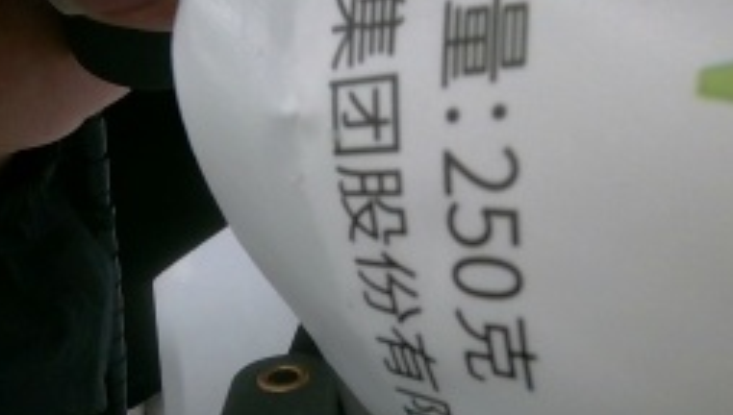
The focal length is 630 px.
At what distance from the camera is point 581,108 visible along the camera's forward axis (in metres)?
0.046

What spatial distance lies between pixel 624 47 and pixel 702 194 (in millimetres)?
12

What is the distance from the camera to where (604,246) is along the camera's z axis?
0.154ft

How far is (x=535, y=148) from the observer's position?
0.159 ft

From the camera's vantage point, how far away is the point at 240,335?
325 mm

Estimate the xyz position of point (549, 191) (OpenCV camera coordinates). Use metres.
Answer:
(0.014, -0.001, 0.048)

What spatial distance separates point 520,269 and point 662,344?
0.013m

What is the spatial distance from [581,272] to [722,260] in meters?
0.010

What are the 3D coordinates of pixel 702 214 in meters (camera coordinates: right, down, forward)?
(0.024, 0.000, 0.043)

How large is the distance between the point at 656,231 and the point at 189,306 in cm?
35.7

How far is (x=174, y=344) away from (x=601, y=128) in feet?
1.121

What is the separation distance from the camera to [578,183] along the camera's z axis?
1.85 inches

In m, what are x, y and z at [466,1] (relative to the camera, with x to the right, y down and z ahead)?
(0.008, -0.017, 0.051)

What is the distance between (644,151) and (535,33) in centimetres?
1.2

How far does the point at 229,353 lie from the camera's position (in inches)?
12.58

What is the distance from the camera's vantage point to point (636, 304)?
47 mm

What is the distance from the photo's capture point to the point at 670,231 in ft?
0.144

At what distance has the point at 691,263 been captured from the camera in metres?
0.044
